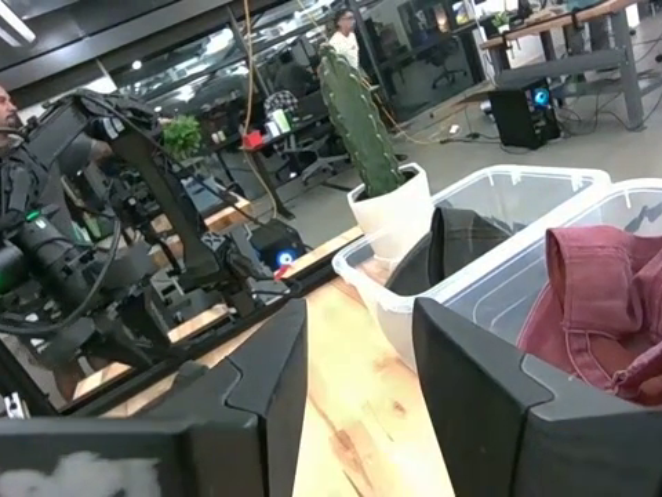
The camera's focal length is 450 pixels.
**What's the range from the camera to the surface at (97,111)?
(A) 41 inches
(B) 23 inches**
B

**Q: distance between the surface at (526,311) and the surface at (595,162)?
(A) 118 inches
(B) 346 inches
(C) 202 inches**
A

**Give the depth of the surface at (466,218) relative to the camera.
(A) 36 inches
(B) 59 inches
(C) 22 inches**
C

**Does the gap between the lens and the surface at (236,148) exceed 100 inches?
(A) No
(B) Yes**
B

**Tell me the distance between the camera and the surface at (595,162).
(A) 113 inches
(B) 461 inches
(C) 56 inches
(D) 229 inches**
A

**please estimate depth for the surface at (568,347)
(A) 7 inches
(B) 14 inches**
B

